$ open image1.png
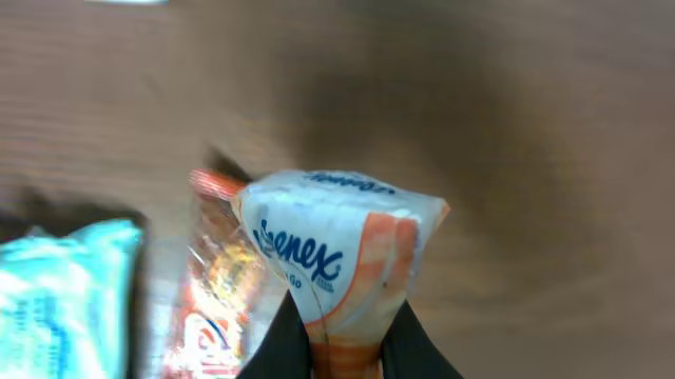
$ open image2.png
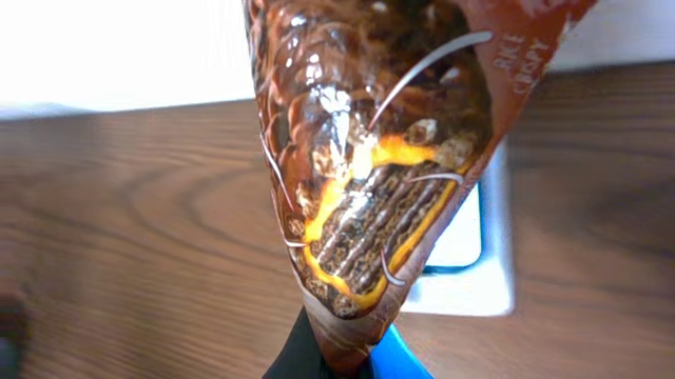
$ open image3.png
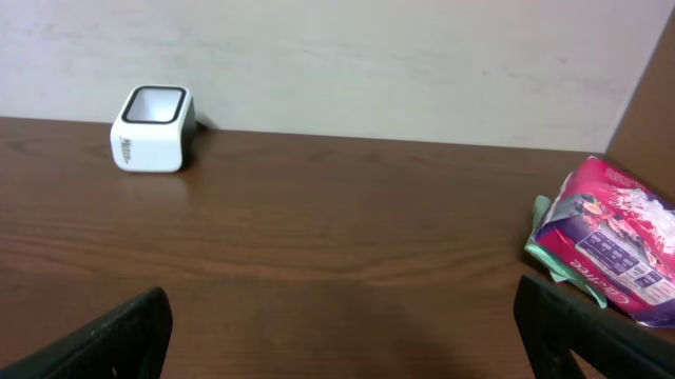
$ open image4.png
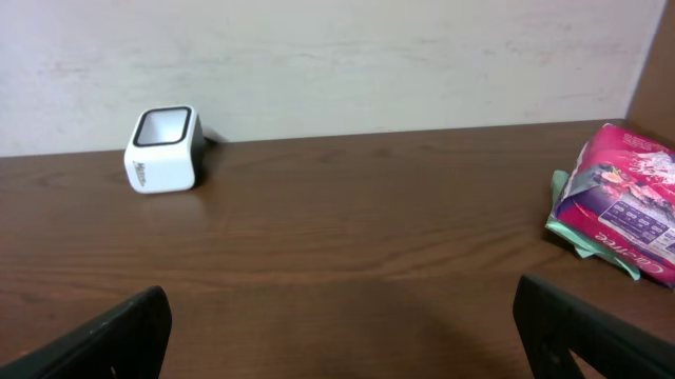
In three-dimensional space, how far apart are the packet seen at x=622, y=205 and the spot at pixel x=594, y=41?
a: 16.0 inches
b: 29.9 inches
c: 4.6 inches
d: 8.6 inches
a
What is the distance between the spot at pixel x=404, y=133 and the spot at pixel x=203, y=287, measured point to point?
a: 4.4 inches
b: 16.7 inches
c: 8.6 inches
b
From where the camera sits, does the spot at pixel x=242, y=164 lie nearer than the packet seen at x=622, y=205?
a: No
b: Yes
a
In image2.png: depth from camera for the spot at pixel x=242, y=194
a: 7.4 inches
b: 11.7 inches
b
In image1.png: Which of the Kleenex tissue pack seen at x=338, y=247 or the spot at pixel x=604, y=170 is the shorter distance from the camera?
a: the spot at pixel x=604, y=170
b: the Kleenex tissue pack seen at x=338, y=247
b
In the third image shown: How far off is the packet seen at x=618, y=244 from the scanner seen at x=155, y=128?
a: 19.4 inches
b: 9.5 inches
a
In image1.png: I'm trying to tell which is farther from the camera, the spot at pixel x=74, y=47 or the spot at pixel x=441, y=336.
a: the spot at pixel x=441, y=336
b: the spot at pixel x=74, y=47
a
